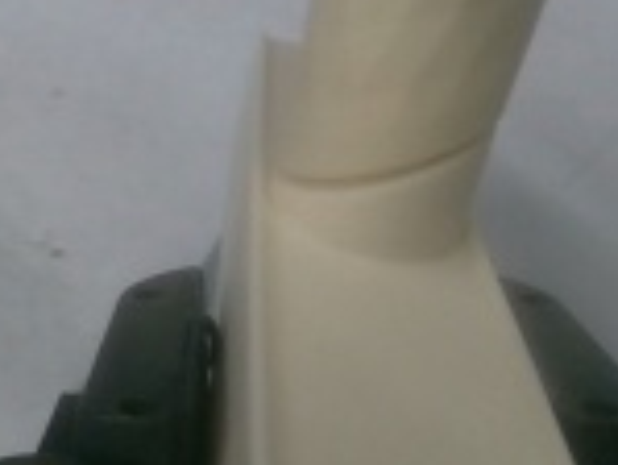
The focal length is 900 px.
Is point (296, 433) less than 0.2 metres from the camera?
Yes.
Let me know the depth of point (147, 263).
About 0.207 metres.
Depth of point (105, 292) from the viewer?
About 0.206 metres.
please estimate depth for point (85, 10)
About 0.256 metres.
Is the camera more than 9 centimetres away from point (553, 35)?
Yes.
